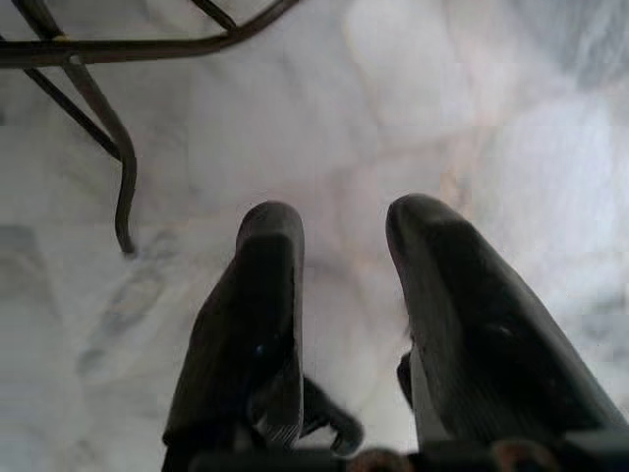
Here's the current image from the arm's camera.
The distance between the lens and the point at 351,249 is 0.636 m.
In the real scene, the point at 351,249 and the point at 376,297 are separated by 0.087 m, point to point.
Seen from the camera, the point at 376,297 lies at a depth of 0.635 m.
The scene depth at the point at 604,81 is 0.630 m.
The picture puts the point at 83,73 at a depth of 0.589 m.
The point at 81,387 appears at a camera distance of 0.684 m.
